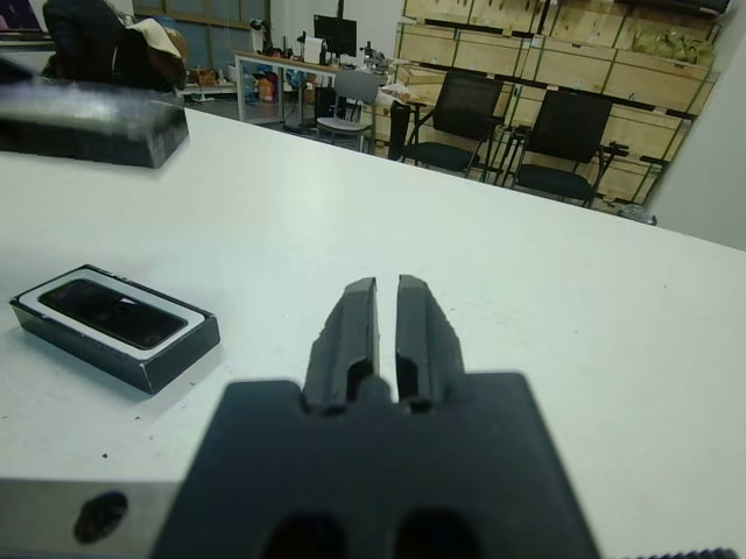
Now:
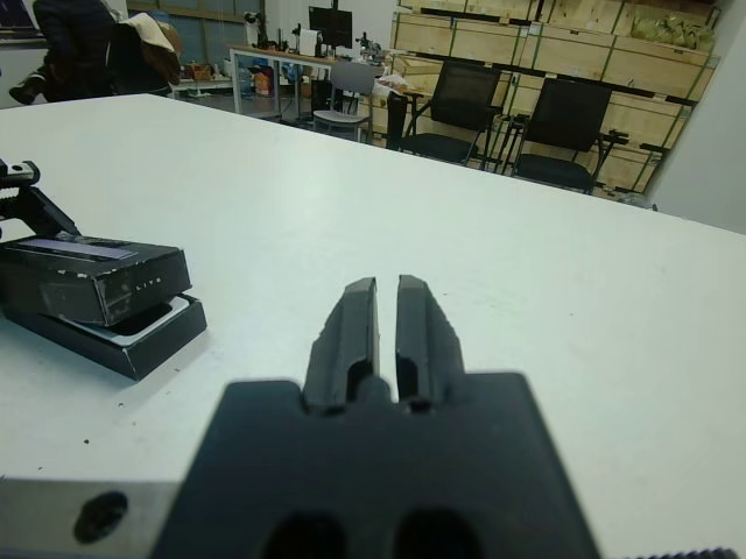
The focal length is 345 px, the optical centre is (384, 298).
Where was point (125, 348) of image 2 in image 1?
[142, 363]
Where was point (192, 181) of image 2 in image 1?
[202, 191]
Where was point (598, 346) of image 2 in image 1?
[602, 364]
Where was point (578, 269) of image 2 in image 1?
[581, 285]
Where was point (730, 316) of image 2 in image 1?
[730, 334]
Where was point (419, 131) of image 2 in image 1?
[421, 139]
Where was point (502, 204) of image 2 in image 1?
[506, 218]
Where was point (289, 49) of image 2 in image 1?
[294, 56]
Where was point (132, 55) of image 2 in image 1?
[139, 60]
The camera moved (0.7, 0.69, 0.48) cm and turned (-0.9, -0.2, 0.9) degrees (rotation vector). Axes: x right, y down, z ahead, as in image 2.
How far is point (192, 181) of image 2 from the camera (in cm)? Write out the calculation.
Same point in image 1: (202, 191)
Lens distortion: small
With the camera's turn undone = (202, 191) rotated by (0.9, 0.2, -0.9) degrees = (201, 188)
Parallax in x = 201 - 192 = 9 px, too small to triangulate
Depth by eye ≈ 40.1 cm
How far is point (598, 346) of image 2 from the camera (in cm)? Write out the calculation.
Same point in image 1: (602, 364)
Lens distortion: small
With the camera's turn undone = (602, 364) rotated by (0.9, 0.2, -0.9) degrees = (604, 355)
Parallax in y = 355 - 346 = 9 px, too small to triangulate
Depth by eye ≈ 24.5 cm
